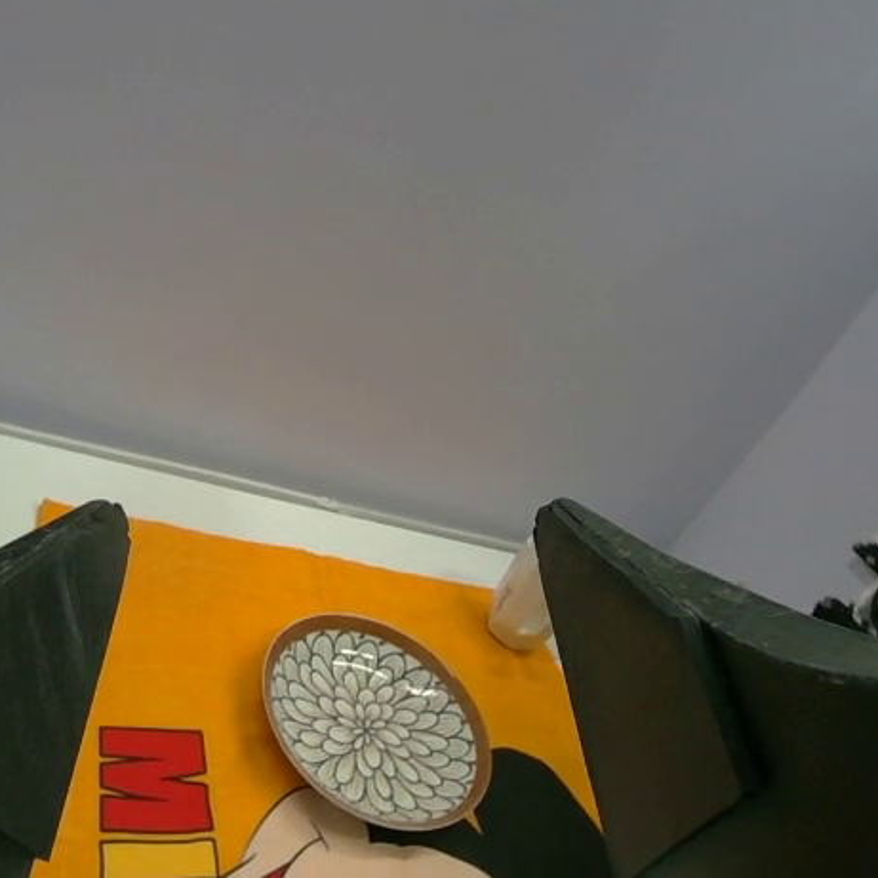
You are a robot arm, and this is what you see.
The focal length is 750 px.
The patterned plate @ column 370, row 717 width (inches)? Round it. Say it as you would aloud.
eight inches
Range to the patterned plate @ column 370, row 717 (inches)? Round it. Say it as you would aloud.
twenty-five inches
